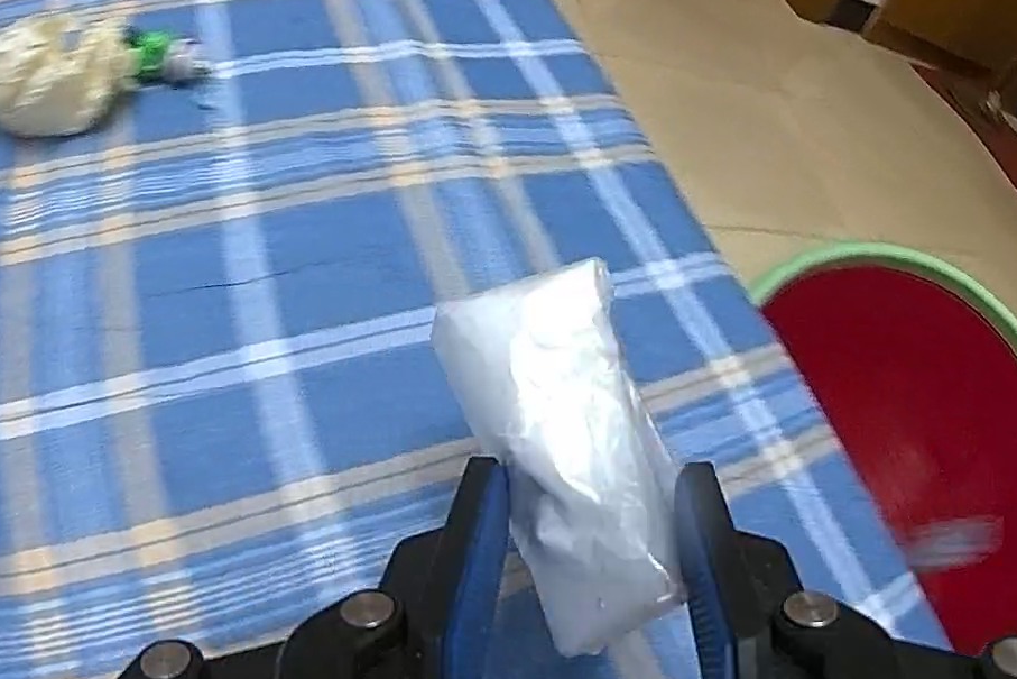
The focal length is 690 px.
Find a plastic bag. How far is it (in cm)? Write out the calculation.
Position in the image: (529, 352)
Endpoints: (511, 285), (633, 627)
Size in pixels = √((633 − 511)² + (627 − 285)²) = 363 px
Actual size ≈ 6.8 cm
Distance from the camera = focal length × actual size / size in pixels = 690 × 6.8 / 363 = 12.9 cm
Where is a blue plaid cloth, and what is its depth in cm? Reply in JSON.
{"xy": [44, 409], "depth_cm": 15.2}
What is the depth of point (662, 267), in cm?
27.2
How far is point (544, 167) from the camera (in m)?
0.285
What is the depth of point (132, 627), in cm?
13.2
